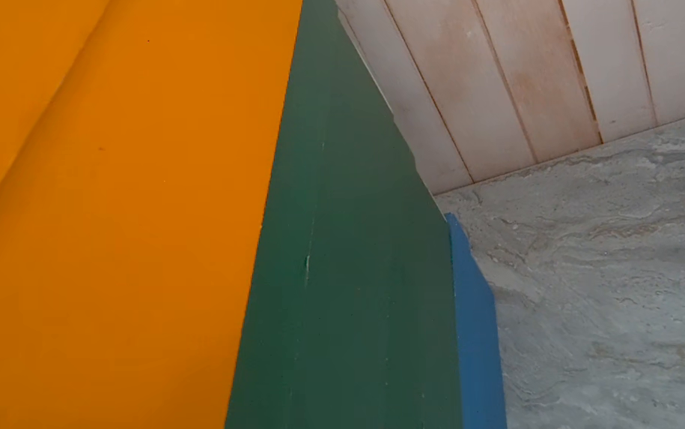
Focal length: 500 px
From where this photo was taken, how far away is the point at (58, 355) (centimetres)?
It's roughly 8.9 cm from the lens.
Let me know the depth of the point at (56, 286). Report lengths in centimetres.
I'd estimate 9.2 cm.
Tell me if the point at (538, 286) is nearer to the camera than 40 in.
yes
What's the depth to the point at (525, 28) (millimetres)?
The camera is 531 mm from the point at (525, 28).
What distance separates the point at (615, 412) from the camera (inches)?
Depth: 17.4 in.
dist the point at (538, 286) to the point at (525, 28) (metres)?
Close to 0.237 m.
